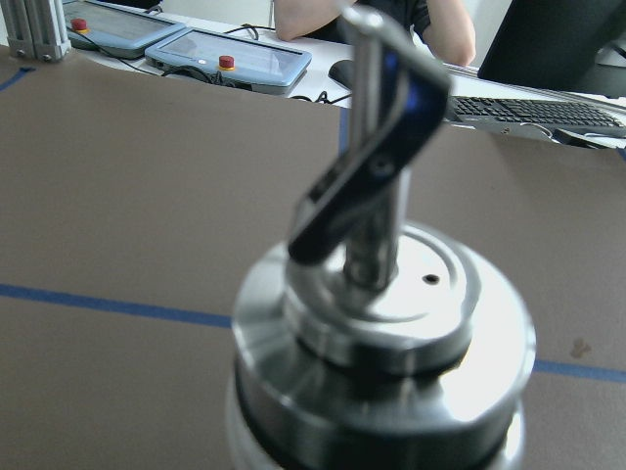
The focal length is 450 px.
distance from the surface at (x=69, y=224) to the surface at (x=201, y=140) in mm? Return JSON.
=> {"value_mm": 182}
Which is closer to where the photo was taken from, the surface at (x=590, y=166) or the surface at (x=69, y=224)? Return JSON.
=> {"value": "surface at (x=69, y=224)"}
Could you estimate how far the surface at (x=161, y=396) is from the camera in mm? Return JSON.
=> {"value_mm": 259}
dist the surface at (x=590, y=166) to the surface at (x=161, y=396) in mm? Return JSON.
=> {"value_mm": 602}
